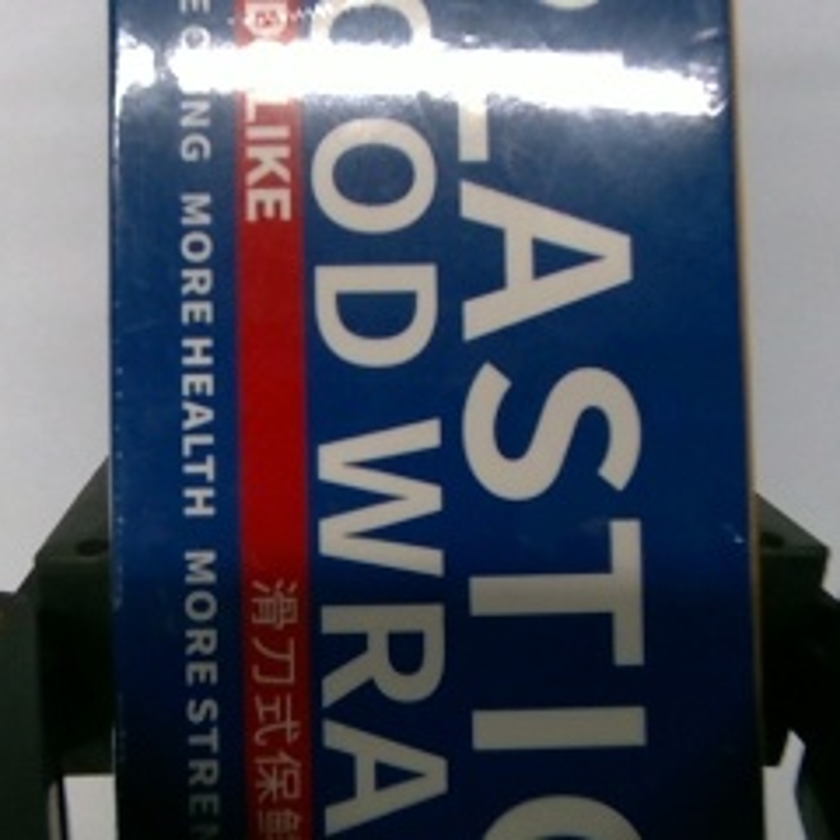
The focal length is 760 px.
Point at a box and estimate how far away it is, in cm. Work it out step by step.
Position in the image: (467, 351)
Endpoints: (113, 420), (747, 420)
Span in pixels = 747 - 113 = 634 px
Actual span ≈ 5.3 cm
Distance = focal length · actual span / span in pixels = 760 · 5.3 / 634 = 6.4 cm
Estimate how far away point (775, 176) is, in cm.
19.6
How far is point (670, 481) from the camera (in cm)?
6.4
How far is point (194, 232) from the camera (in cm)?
6.4
